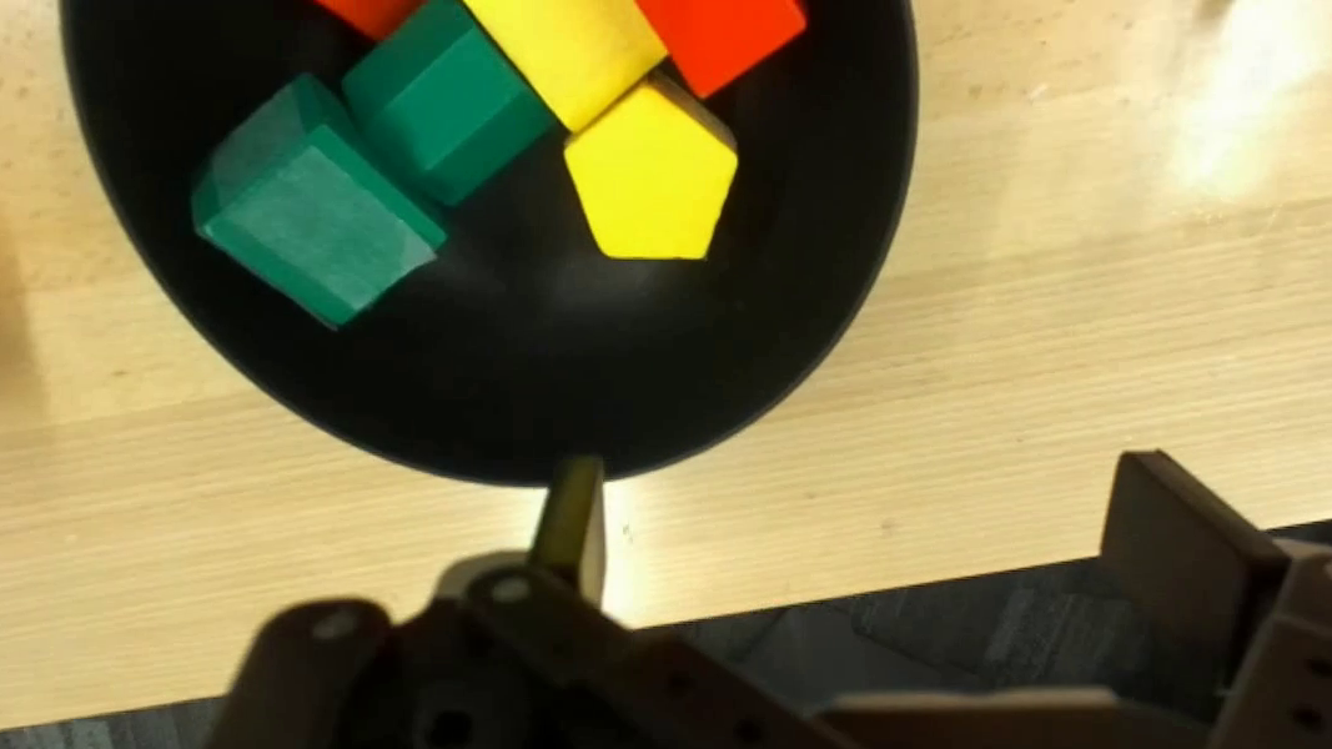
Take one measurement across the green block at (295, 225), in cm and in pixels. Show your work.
Real size ≈ 3.9 cm
Edge pixels: (244, 268), (371, 163)
Size in pixels = sqrt((371 - 244)^2 + (268 - 163)^2) = 165 px
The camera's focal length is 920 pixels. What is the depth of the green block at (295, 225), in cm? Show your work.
Distance = focal length * real size / size in pixels = 920 * 3.9 / 165 = 21.7 cm
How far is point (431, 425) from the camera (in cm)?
24.4
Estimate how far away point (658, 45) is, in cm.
21.3
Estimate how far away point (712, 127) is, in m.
0.230
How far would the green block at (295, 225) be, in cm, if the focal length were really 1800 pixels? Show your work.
Distance = focal length * real size / size in pixels = 1800 * 3.9 / 165 = 42.5 cm
